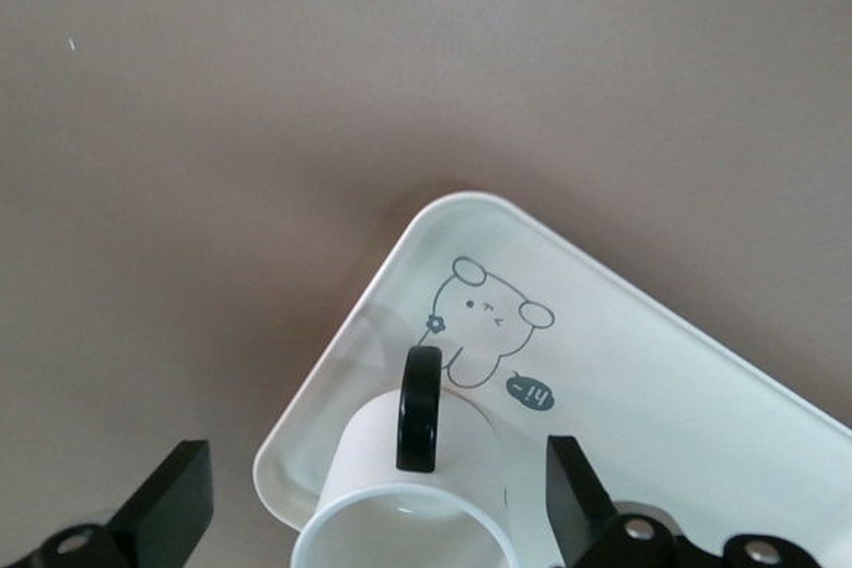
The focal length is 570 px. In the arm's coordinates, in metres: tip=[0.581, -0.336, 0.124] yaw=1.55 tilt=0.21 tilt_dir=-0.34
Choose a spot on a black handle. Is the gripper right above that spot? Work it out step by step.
Black handle: pixel (418, 413)
Spot straight below the gripper: (415, 285)
Gap right in the picture ≈ 0.006 m
Gap up in the picture ≈ -0.029 m
Picture right, in the arm's axes = (cos(yaw), sin(yaw)) = (cos(1.55), sin(1.55)) = (0.021, 1.000)
Picture up, in the arm's axes = (-sin(yaw), cos(yaw)) = (-1.000, 0.021)
Move = gap right × picture right + gap up × picture up = 0.006 × (0.021, 1.000) + (-0.029) × (-1.000, 0.021) = (0.029, 0.005) m
Target = tip + move = (0.581, -0.336) + (0.029, 0.005) = (0.610, -0.331) m
Length of the move = √(0.029² + 0.005²) = 0.029 m
Lined up (within 0.02 m)? 0.029 ≥ 0.02, so no
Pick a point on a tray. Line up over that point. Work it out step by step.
Tray: pixel (549, 339)
Spot straight below the gripper: (415, 285)
Gap right in the picture ≈ 0.069 m
Gap up in the picture ≈ -0.030 m
Picture right, in the arm's axes = (cos(yaw), sin(yaw)) = (cos(1.55), sin(1.55)) = (0.021, 1.000)
Picture up, in the arm's axes = (-sin(yaw), cos(yaw)) = (-1.000, 0.021)
Move = gap right × picture right + gap up × picture up = 0.069 × (0.021, 1.000) + (-0.030) × (-1.000, 0.021) = (0.031, 0.068) m
Target = tip + move = (0.581, -0.336) + (0.031, 0.068) = (0.612, -0.268) m
Length of the move = √(0.031² + 0.068²) = 0.075 m
Lined up before moving (within 0.02 m)? 0.075 ≥ 0.02, so no
